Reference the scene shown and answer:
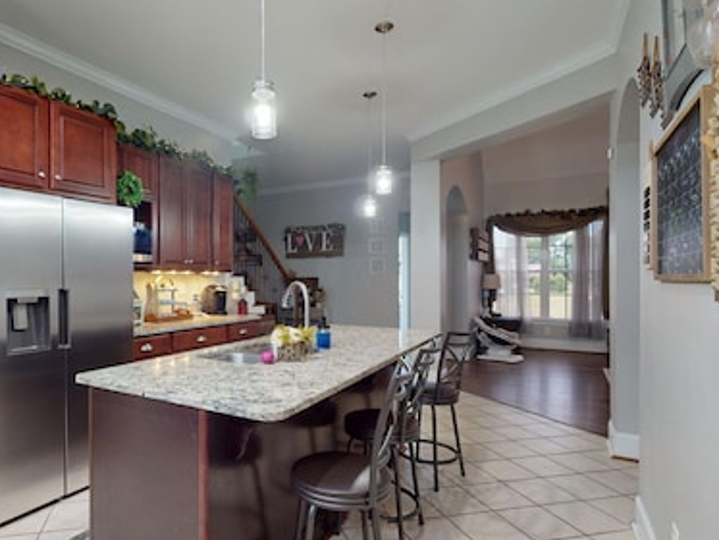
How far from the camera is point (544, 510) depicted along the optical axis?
9.71ft

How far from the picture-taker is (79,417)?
2.65m

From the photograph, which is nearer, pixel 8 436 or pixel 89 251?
pixel 8 436

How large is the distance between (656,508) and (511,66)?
3.14m

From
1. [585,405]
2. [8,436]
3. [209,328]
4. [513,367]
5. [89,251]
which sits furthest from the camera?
[513,367]

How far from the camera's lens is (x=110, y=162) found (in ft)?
10.0

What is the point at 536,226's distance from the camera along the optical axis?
9.39m

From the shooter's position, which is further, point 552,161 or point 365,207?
point 552,161

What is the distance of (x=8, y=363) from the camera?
2.26 m

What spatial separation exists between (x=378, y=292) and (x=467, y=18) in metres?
5.02

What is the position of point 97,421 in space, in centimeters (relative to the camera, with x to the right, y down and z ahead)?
(-102, 59, 172)

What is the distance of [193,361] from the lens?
211 centimetres

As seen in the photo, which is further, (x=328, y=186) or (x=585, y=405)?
(x=328, y=186)

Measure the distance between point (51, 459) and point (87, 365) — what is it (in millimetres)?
566

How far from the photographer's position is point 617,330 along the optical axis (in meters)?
3.91

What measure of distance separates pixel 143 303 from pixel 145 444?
2.70 m

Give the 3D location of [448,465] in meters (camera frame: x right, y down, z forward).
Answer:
(0.57, 1.37, 3.57)

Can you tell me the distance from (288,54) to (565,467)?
3.50 metres

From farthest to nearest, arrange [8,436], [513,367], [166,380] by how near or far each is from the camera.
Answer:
[513,367] → [8,436] → [166,380]

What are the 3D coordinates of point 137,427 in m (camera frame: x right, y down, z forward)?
(-0.81, 0.57, 1.63)

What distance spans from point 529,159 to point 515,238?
5.16 ft

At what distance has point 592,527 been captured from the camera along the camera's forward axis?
2.81 metres

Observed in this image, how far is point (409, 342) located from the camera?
295 centimetres
